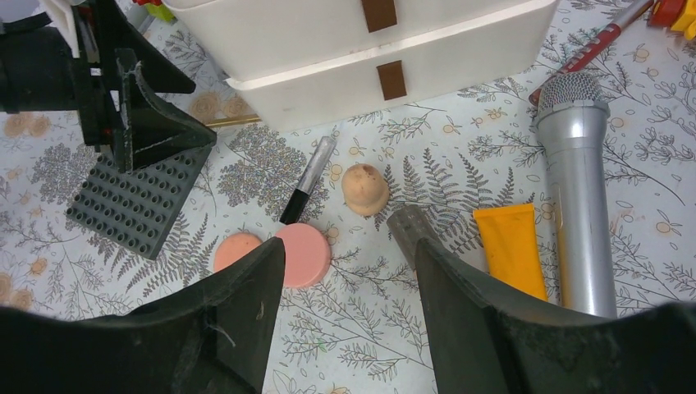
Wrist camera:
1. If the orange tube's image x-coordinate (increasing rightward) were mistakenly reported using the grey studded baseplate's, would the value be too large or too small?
too small
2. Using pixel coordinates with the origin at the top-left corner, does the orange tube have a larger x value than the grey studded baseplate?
yes
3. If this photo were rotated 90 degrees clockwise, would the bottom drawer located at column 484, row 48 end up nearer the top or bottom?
bottom
